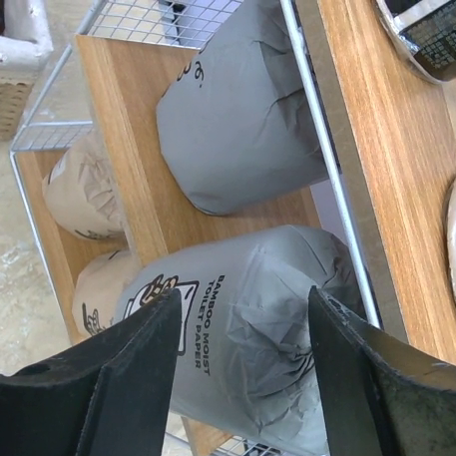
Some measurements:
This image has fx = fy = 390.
- If both were identical tools, which would look smaller to this wrist camera, the grey-wrapped paper towel roll @ 240,145 or the tan paper-wrapped towel roll @ 78,192?
= the tan paper-wrapped towel roll
- If every pixel's x is replaced by image width minus x, does the grey-wrapped paper towel roll @ 240,145 then sit to the left or right of the tan paper-wrapped towel roll @ 78,192?
= left
- If the tan paper-wrapped towel roll @ 78,192 were stacked directly on top of the grey-wrapped paper towel roll @ 240,145, which way would the tan paper-wrapped towel roll @ 78,192 have to shift sideways in the image: right or left?
= right
- Sorting items by how far they are from the camera, farthest first, does the grey-wrapped paper towel roll @ 240,145 come after the tan paper-wrapped towel roll @ 78,192?
= yes
